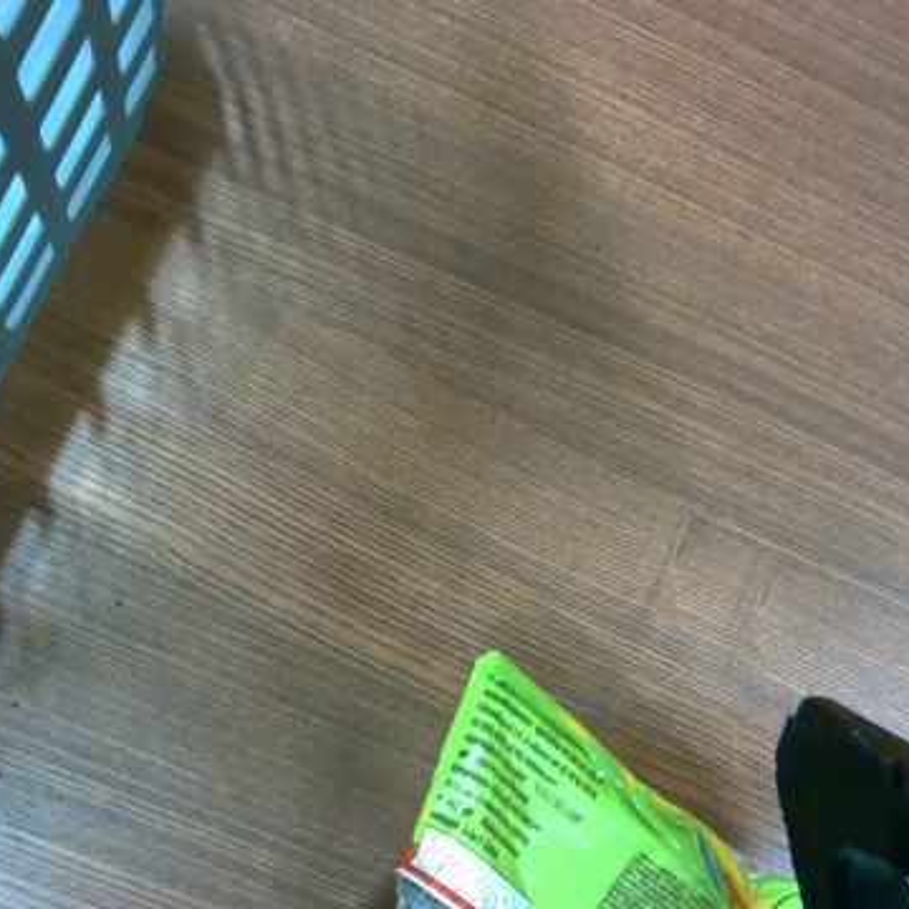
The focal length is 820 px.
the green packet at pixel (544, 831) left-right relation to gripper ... right
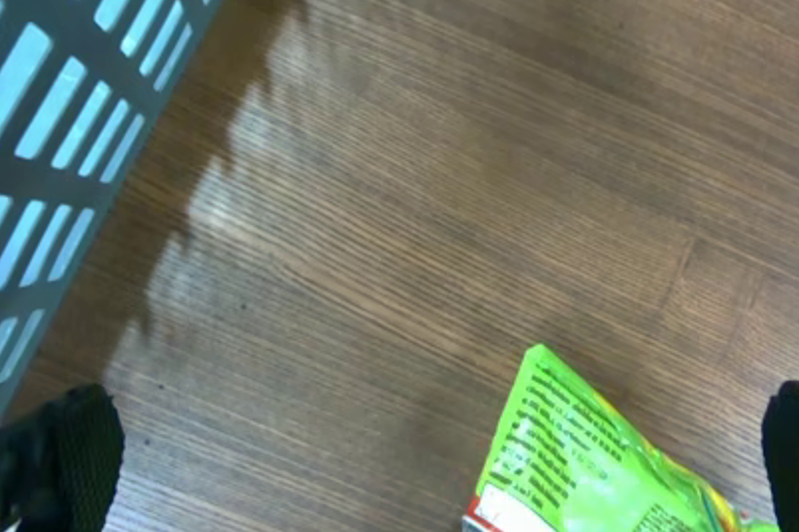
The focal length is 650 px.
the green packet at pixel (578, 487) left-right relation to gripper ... right
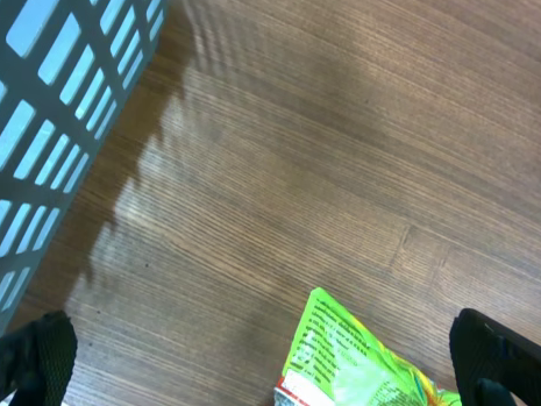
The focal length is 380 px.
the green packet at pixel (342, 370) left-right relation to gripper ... right
